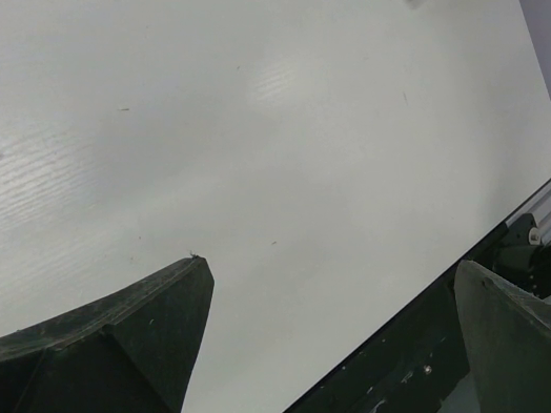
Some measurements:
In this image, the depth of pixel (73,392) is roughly 8.1 centimeters.
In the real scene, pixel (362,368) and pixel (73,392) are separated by 43.4 centimeters, point to point.
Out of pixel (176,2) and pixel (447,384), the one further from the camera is pixel (447,384).
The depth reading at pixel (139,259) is 38.3 centimeters.
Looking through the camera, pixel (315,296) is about 45.3 centimeters away.
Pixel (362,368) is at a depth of 47.2 centimeters.
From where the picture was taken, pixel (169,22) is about 40.7 centimeters away.
